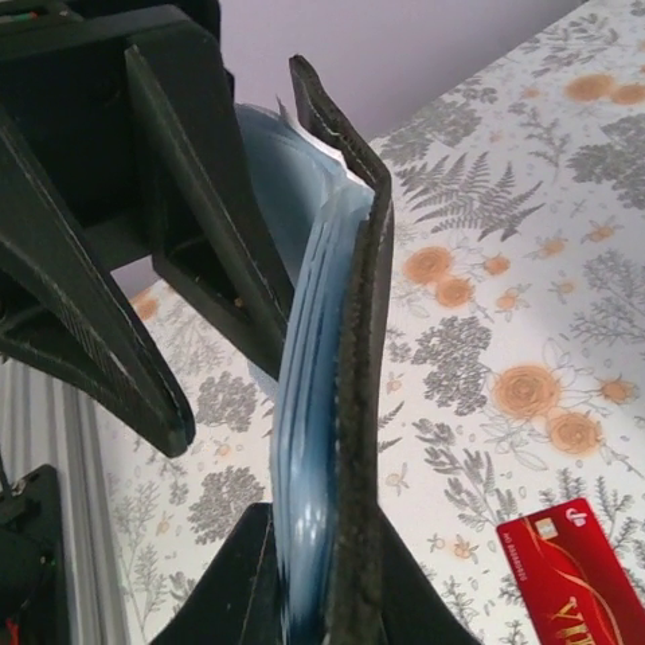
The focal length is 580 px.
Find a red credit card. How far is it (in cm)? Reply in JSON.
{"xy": [585, 608], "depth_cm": 29.5}
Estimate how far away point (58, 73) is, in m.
0.119
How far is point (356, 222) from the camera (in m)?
0.091
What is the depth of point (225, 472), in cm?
44.4
